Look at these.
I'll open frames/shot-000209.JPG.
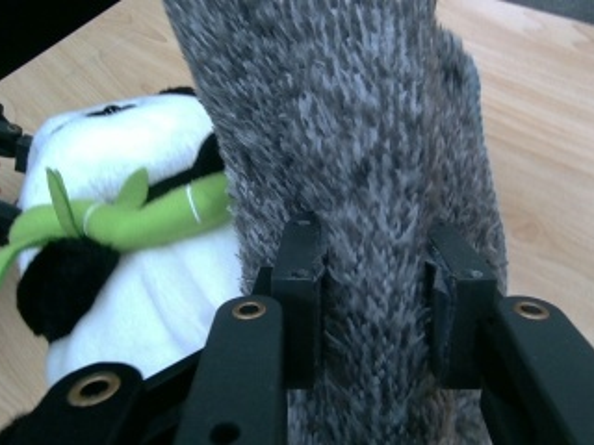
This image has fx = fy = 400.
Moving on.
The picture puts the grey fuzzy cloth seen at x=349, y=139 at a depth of 3in.
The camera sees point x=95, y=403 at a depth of 2in.
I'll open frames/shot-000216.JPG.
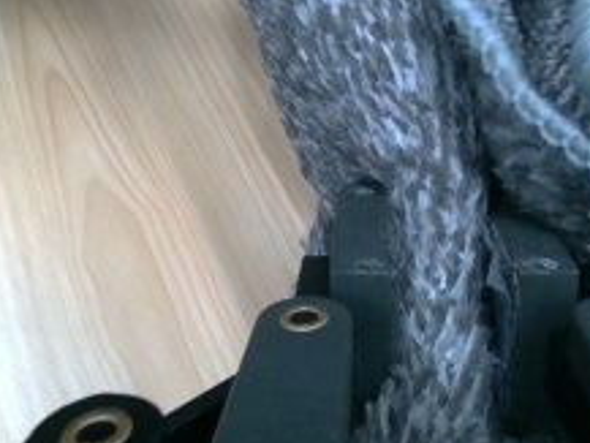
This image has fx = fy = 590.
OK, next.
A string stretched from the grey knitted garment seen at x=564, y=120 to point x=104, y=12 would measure 9in.
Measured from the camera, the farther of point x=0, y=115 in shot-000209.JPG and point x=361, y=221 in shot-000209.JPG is point x=0, y=115 in shot-000209.JPG.
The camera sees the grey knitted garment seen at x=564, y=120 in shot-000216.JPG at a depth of 3in.
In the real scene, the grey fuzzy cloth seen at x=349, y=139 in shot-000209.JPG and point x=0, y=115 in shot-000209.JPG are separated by 11in, point to point.
